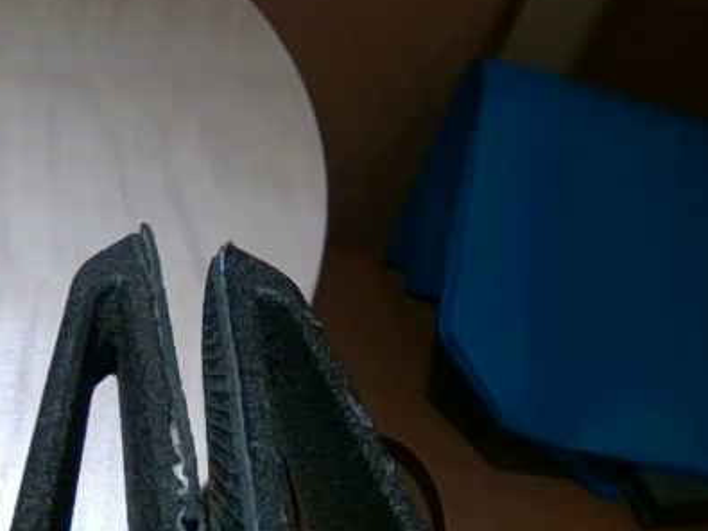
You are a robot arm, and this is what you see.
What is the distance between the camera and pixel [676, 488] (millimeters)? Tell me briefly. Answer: Relative to the camera, pixel [676, 488] sits at a depth of 704 mm.
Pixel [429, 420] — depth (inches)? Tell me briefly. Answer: Pixel [429, 420] sits 28.8 in from the camera.
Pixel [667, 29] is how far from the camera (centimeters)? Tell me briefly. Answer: Pixel [667, 29] sits 79.8 cm from the camera.
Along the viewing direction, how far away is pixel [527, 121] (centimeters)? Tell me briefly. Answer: From the viewpoint of this photo, pixel [527, 121] is 73.6 cm away.
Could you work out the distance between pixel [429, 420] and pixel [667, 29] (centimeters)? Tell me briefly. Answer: Taking depth into account, pixel [429, 420] and pixel [667, 29] are 29.4 cm apart.
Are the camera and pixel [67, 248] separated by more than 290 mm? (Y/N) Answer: Y
